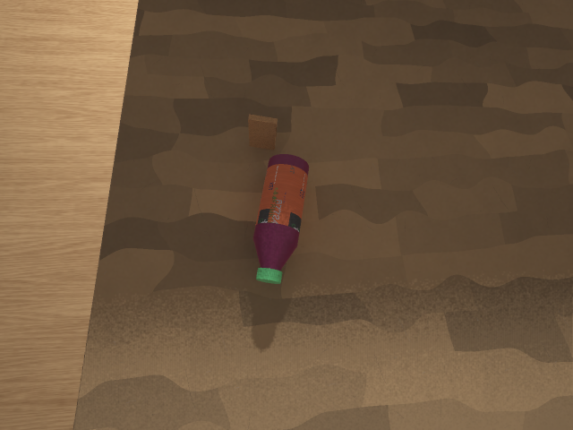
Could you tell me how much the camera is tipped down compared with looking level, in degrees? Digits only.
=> 70
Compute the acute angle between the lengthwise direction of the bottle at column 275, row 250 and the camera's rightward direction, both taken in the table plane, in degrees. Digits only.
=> 81
